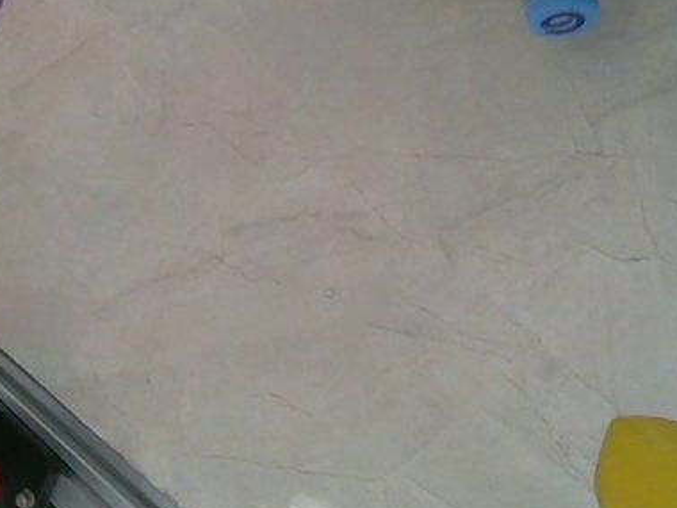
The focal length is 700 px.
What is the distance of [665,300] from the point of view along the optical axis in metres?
0.329

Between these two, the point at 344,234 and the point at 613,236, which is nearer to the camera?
the point at 613,236

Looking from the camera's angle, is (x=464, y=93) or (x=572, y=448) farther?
(x=464, y=93)

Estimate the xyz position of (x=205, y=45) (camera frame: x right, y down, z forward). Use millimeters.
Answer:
(-100, -158, 512)

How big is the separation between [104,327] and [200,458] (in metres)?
0.131

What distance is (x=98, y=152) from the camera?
0.550 meters

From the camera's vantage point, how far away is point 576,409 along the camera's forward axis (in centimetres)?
33.9

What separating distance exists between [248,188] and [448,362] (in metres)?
0.176

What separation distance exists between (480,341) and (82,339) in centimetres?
30.1

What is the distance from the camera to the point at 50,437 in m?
0.508

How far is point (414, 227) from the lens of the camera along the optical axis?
0.397 m

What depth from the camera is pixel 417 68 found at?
16.34 inches

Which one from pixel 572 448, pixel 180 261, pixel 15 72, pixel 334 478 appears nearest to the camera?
pixel 572 448

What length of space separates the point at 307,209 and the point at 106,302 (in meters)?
0.182

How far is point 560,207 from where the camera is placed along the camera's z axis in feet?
1.179

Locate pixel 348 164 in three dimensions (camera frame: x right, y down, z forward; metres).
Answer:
(0.005, -0.054, 0.426)

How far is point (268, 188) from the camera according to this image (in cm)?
45.4

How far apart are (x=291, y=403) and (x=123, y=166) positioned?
23.9 centimetres

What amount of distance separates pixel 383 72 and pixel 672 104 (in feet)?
0.519

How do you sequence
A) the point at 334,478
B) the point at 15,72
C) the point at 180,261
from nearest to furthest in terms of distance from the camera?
the point at 334,478, the point at 180,261, the point at 15,72

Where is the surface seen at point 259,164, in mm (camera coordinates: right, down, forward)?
(-53, -59, 461)

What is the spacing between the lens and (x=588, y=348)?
0.341 m

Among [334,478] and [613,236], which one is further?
[334,478]
